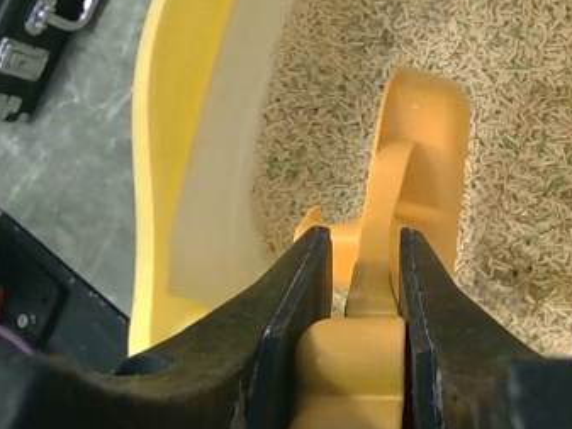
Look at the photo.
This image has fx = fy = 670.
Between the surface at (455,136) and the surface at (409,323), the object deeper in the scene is the surface at (455,136).
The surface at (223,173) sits 40 cm from the camera.
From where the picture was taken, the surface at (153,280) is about 36 cm away.
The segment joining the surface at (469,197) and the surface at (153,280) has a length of 17 cm.
